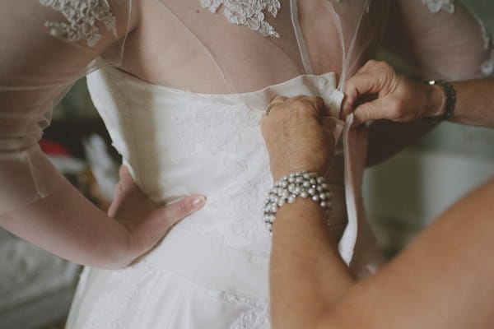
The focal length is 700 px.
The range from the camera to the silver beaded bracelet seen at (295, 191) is 72 centimetres.
